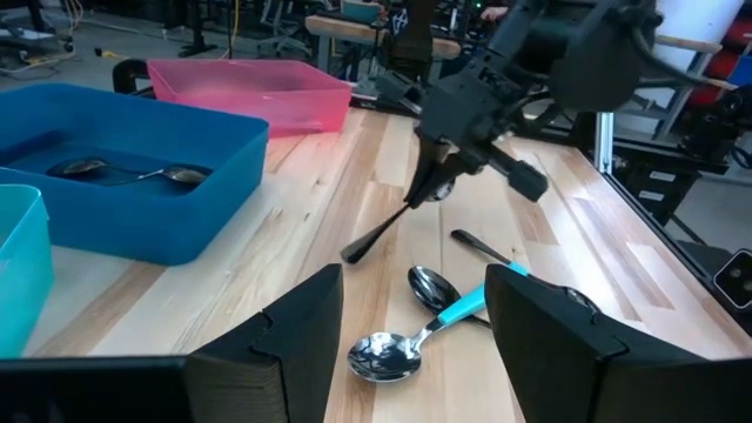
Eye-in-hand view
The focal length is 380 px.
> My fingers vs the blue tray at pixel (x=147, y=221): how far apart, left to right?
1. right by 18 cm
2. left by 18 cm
2. left by 18 cm
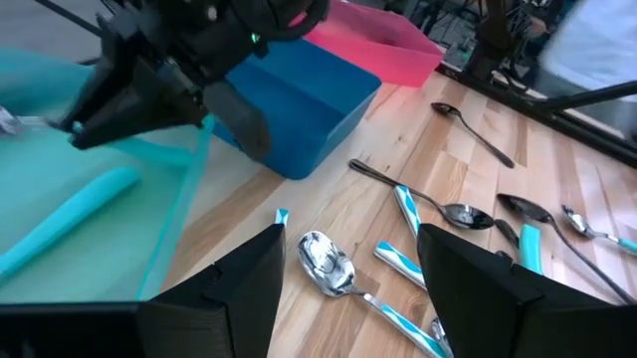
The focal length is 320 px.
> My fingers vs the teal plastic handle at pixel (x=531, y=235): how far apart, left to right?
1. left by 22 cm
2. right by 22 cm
2. right by 22 cm
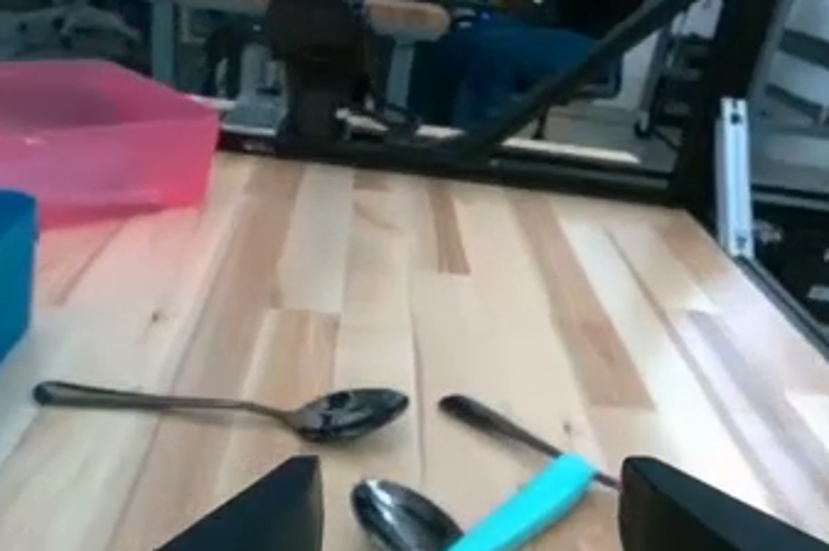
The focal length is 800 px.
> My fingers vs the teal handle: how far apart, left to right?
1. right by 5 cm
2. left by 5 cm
1. right by 5 cm
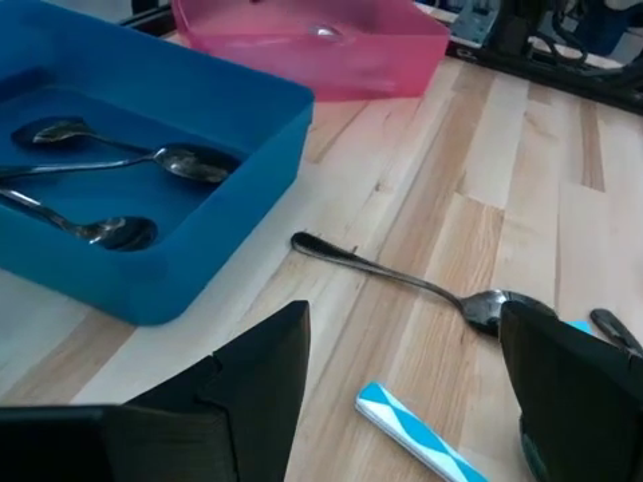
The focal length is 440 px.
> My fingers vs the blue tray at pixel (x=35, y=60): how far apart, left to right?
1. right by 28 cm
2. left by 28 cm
2. left by 28 cm
